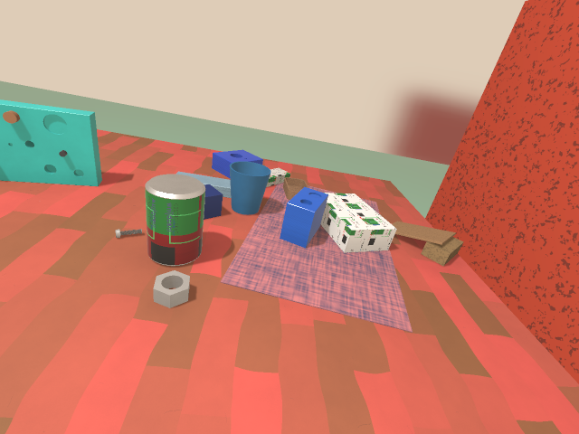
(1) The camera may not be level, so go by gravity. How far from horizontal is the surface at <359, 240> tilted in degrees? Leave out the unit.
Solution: 90
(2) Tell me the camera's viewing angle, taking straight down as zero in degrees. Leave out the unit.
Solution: 63
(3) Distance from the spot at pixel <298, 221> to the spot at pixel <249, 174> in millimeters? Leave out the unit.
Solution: 171
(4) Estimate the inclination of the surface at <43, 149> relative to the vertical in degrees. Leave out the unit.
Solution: 0
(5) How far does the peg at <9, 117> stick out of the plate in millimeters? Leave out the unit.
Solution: 10
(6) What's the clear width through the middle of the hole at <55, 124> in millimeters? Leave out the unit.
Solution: 34
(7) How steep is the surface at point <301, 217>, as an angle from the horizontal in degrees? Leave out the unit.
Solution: 90
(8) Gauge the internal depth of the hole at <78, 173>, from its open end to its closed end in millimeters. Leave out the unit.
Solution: 8
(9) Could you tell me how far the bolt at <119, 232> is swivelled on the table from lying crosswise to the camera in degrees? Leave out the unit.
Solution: 30
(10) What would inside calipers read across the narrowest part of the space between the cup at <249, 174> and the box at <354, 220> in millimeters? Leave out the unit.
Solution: 107
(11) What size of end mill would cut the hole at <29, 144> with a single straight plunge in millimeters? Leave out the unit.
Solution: 13
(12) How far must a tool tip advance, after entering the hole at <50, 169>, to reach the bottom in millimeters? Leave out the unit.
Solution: 10
